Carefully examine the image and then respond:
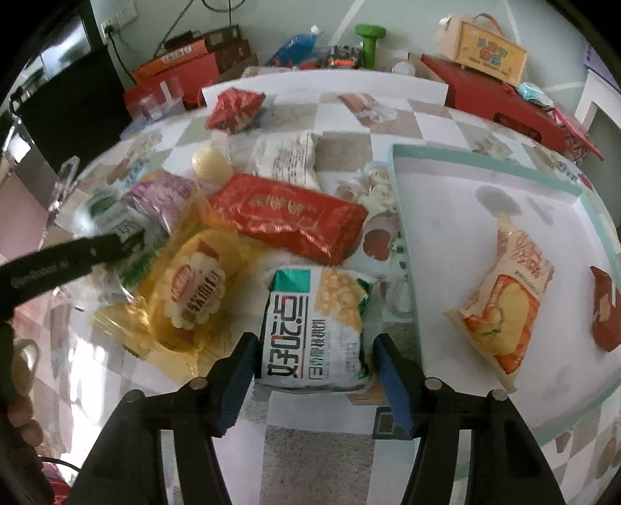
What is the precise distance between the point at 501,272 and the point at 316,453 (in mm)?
143

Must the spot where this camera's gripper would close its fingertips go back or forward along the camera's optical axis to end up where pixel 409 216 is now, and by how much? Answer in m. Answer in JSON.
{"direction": "forward", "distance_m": 0.038}

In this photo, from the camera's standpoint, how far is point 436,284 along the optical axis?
14.1cm

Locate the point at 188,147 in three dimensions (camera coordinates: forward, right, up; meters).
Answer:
(0.237, -0.156, 0.157)

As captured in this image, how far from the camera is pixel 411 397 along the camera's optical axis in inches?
2.61

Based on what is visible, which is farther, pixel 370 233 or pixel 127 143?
pixel 127 143

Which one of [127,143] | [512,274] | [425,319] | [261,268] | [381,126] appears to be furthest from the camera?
[127,143]

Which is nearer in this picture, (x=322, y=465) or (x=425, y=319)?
(x=322, y=465)

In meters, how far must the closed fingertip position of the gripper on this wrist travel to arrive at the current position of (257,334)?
0.036

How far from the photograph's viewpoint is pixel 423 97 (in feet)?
0.879

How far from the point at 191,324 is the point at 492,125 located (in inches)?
17.10

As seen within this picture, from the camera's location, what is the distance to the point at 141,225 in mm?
142

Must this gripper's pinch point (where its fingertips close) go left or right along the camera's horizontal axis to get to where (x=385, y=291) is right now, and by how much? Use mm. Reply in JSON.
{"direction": "right", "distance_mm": 43}

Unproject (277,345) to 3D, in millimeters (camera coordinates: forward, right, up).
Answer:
(103, -16, -32)

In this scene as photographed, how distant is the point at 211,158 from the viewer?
17.7cm

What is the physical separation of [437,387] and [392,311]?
7.2 centimetres

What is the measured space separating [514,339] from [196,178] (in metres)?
0.255

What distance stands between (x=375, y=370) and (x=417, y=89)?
0.386 metres

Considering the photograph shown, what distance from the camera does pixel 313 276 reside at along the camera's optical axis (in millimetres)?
118

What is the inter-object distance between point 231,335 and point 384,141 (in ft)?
0.747

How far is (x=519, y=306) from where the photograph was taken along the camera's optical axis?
8.9cm

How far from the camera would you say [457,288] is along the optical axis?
0.455 ft

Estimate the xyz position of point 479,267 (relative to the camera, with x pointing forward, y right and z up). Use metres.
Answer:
(0.144, 0.119, 0.005)

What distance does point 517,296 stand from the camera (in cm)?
9.0

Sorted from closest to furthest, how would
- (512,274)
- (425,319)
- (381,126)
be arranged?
(512,274) < (425,319) < (381,126)

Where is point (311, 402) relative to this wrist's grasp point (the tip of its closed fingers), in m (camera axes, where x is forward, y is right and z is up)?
(-0.010, -0.003, -0.035)

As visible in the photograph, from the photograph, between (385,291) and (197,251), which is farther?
(385,291)
